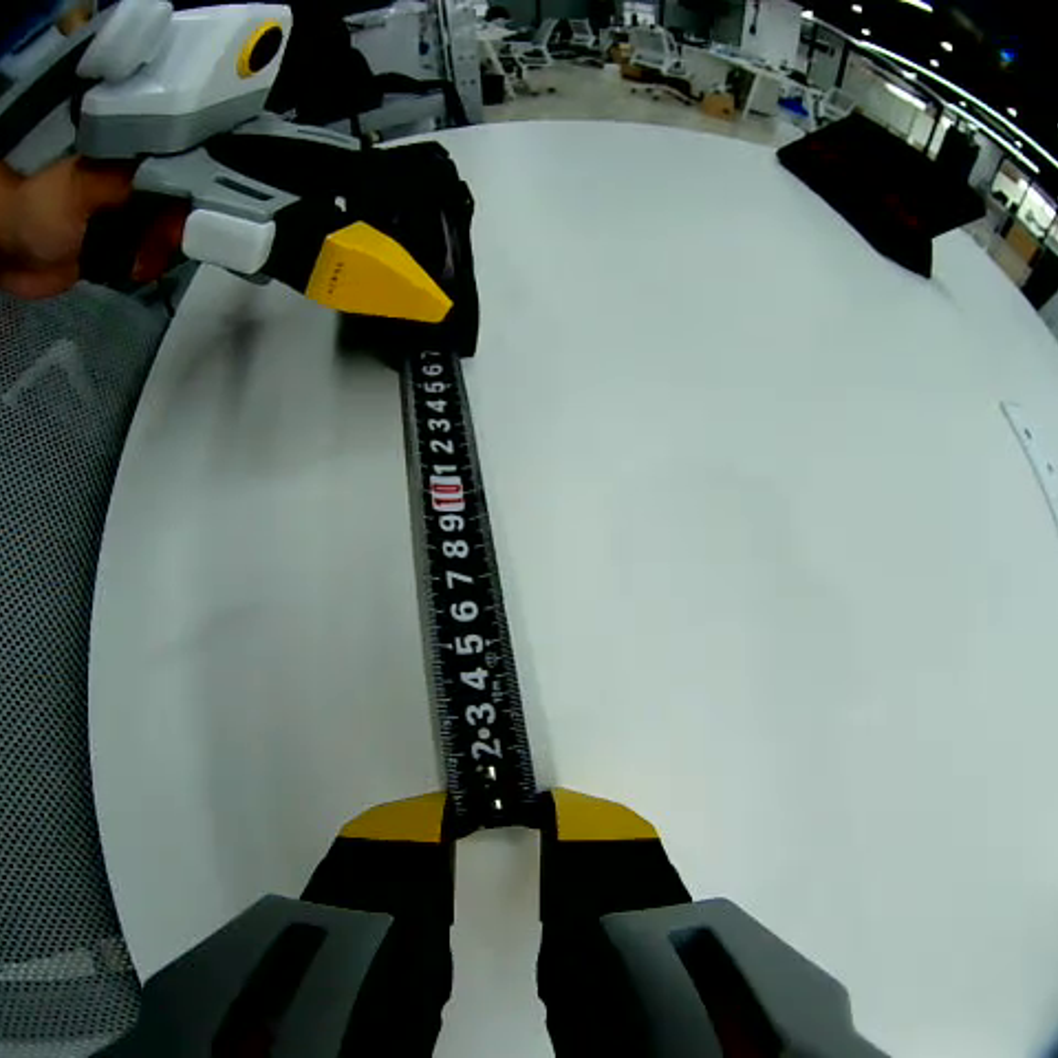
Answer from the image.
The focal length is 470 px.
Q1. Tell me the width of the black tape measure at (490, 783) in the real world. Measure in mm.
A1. 21 mm.

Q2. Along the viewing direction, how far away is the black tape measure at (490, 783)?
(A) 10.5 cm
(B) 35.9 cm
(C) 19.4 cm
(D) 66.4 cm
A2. (A) 10.5 cm

